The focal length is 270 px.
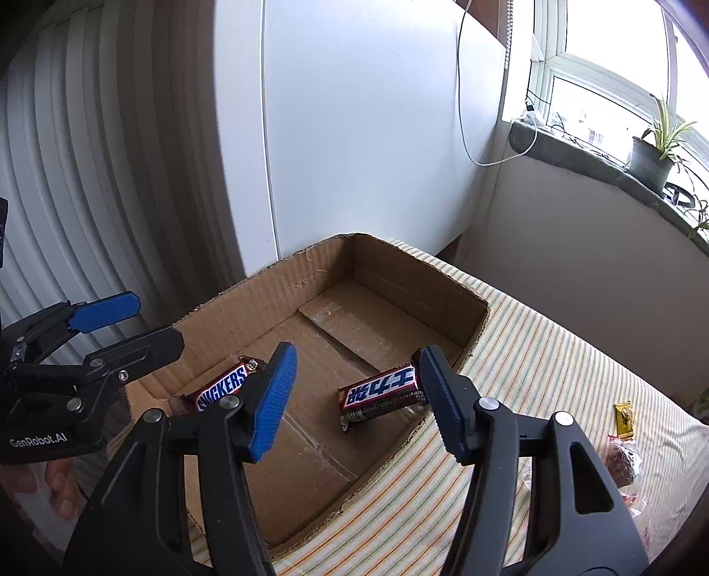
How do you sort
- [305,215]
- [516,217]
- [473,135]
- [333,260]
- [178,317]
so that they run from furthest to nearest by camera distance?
[516,217] → [473,135] → [178,317] → [333,260] → [305,215]

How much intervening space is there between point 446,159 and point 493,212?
12.59 inches

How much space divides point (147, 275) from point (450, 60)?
0.50m

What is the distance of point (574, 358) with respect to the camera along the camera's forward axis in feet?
0.75

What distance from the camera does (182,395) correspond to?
17.0 centimetres

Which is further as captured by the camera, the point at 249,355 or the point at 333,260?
the point at 333,260

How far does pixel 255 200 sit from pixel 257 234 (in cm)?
3.0

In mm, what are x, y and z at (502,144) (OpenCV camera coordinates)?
(360, -334, 543)

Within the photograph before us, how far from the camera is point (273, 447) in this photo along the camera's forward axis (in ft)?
0.54

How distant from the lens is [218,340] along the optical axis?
209 mm

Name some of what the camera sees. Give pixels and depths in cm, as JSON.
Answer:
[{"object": "striped cloth", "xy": [532, 354], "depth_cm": 23.9}, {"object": "shallow brown cardboard box", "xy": [274, 282], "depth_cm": 23.8}]

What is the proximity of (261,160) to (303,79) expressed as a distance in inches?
2.96

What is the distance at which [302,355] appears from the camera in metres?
0.23

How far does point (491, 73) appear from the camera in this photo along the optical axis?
1.286 feet

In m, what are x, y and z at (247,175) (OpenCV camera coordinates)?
(-0.079, -0.076, 0.177)

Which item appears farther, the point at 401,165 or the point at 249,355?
the point at 401,165

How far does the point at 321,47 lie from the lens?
6.33 inches

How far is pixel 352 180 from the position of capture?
278 mm
